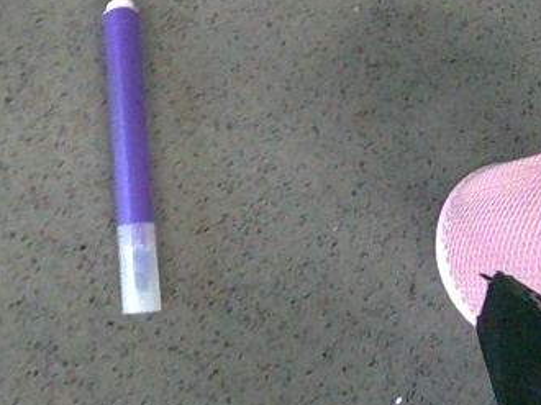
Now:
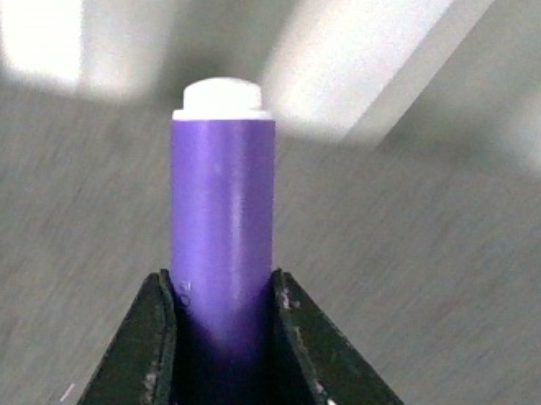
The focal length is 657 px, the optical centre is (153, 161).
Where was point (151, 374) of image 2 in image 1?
on the gripper
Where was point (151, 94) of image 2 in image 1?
out of view
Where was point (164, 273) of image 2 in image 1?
on the gripper
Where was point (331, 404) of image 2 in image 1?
on the gripper
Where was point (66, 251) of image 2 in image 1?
out of view
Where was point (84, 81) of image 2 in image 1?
out of view
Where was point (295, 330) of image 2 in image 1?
on the gripper
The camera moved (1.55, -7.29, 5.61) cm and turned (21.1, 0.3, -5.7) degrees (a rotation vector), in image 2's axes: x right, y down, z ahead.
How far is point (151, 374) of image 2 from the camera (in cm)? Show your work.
Match in image 1: it moves with the camera, so can't triangulate
Depth: about 7.5 cm
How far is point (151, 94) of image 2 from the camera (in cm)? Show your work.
Match in image 1: out of view, so can't triangulate
Depth: about 35.3 cm
